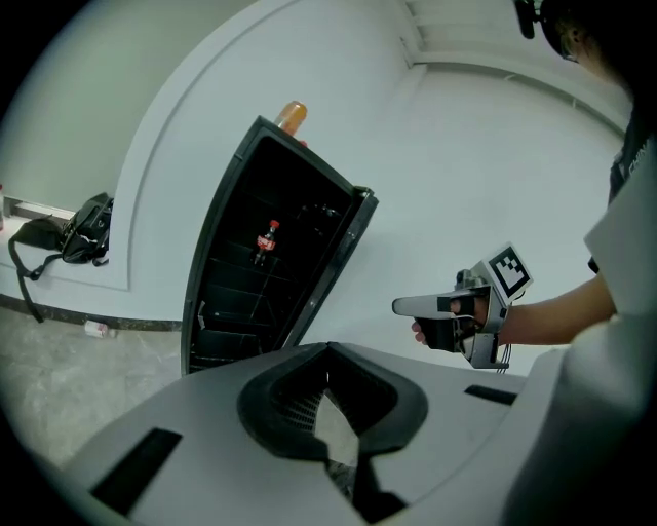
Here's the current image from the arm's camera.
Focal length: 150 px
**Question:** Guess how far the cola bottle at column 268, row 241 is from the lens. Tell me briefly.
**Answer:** Looks like 49.3 centimeters.

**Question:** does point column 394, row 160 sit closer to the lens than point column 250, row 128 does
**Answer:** no

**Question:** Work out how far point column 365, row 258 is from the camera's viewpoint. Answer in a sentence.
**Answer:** The camera is 82.6 centimeters from point column 365, row 258.

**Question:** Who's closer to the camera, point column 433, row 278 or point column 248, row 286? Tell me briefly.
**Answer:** Going with point column 433, row 278.

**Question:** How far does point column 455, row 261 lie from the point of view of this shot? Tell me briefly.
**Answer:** Roughly 58.5 centimeters from the viewpoint.

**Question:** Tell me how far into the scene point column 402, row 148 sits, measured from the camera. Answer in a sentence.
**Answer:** It's 75.5 centimeters away.

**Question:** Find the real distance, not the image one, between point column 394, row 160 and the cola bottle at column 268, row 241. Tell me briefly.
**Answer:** Roughly 84.7 centimeters in a straight line.

